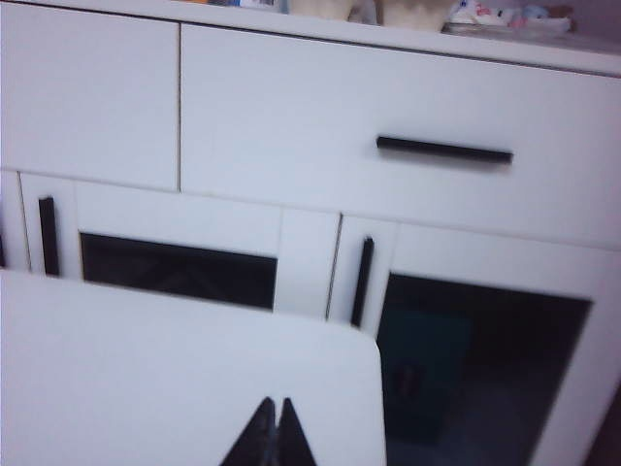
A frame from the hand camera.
Find the depth of point (310, 16).
a: 48.4 centimetres
b: 99.6 centimetres
c: 205.2 centimetres
d: 23.5 centimetres
Answer:
a
What depth would a depth sensor at the camera report for point (90, 290)?
a: 103.8 centimetres
b: 52.1 centimetres
c: 26.1 centimetres
d: 206.9 centimetres
Answer:
b
Say which is more distant from the camera: point (602, 353) or point (235, 55).
a: point (235, 55)
b: point (602, 353)
Answer:
b
